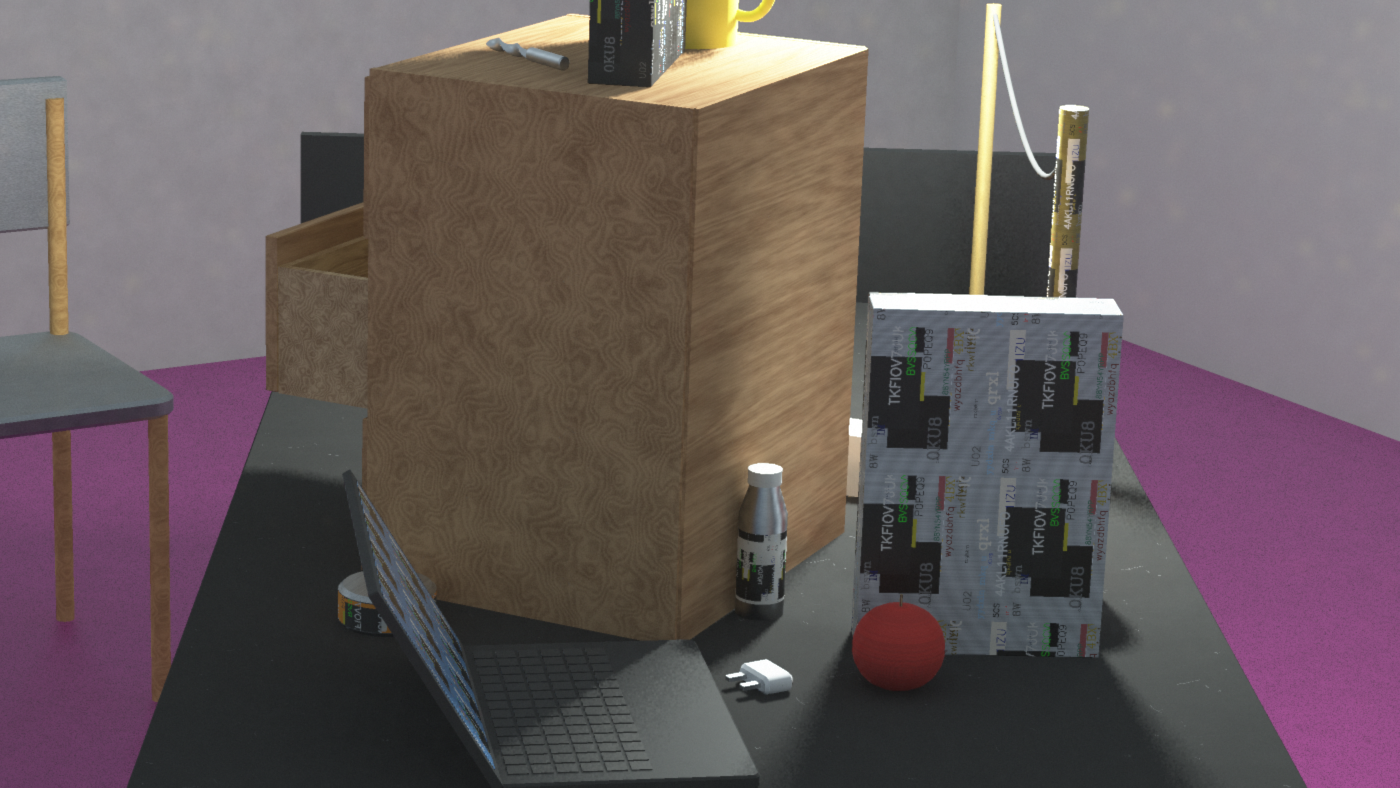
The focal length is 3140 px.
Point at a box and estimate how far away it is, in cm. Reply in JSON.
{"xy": [989, 467], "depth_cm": 265.2}
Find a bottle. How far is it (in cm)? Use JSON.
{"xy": [761, 546], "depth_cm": 274.4}
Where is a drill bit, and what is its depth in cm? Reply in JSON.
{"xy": [531, 54], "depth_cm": 274.2}
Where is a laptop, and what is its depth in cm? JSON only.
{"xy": [558, 693], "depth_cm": 254.3}
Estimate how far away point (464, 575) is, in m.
2.768
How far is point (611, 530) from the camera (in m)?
2.692
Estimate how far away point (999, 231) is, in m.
3.860
